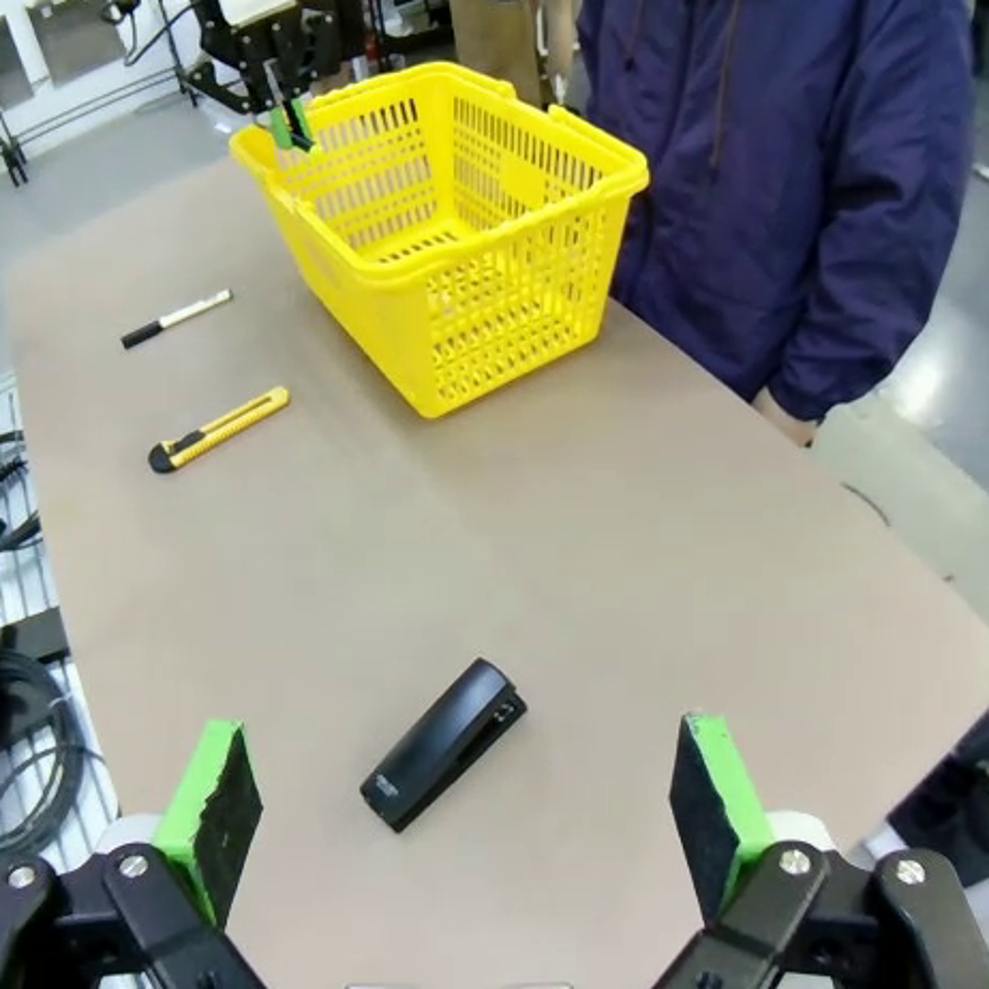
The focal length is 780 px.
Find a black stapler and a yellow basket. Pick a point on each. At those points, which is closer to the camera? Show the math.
Black stapler: pixel (480, 705), depth ≈ 45.3 cm
Yellow basket: pixel (450, 217), depth ≈ 85.5 cm
Compare the depths: 45.3 < 85.5
Closer to the camera: black stapler
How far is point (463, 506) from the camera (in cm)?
61.3
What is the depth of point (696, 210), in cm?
72.1
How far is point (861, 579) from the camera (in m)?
0.523
